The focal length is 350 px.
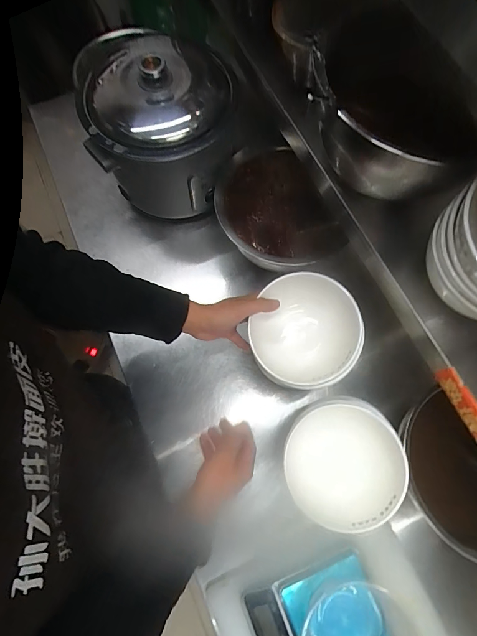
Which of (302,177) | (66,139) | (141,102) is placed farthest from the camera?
(66,139)

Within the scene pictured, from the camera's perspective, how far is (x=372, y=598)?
21.34 inches

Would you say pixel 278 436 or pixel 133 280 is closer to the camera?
pixel 133 280

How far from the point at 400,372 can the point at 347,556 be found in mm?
390

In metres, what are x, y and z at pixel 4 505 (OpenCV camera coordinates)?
(-0.164, 0.131, 0.244)

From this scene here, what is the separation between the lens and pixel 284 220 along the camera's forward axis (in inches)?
30.03

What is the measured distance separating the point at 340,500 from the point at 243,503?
21.6 centimetres

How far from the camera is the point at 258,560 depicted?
59.9 centimetres

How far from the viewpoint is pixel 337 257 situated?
734 millimetres

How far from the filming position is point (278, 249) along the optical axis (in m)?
0.744

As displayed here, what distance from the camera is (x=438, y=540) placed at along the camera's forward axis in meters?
0.848

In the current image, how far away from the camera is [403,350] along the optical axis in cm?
76.1

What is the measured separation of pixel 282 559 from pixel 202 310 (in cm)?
44.7

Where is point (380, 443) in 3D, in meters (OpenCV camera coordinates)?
(0.204, 0.180, 0.500)

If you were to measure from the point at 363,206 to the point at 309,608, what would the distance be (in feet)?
2.094

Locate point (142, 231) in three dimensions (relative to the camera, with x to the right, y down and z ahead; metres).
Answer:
(-0.229, -0.206, 0.832)

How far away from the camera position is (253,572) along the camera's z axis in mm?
597

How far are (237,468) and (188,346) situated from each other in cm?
31.4

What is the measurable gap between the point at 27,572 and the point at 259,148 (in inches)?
29.53

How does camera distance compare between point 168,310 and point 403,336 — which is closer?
point 168,310

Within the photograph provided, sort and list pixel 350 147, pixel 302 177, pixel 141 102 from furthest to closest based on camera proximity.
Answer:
pixel 302 177
pixel 141 102
pixel 350 147

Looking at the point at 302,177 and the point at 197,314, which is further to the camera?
the point at 302,177

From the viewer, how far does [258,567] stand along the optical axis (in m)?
0.595
